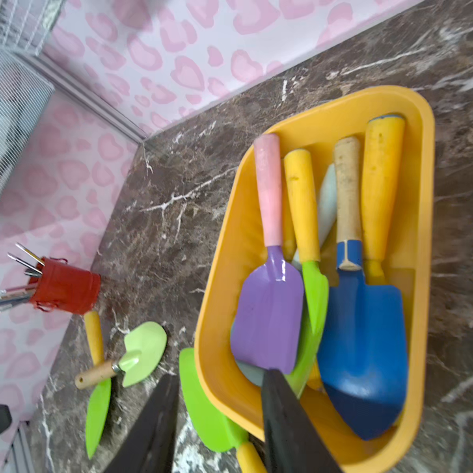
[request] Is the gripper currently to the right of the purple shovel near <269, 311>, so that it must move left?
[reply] Nope.
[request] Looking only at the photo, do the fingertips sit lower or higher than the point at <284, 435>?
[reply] Higher.
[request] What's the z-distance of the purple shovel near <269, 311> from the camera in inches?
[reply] 9.3 in.
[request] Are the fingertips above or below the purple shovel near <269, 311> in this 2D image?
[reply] Below.
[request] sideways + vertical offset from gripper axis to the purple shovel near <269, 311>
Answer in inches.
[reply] Right by 1.8 in, down by 2.8 in.
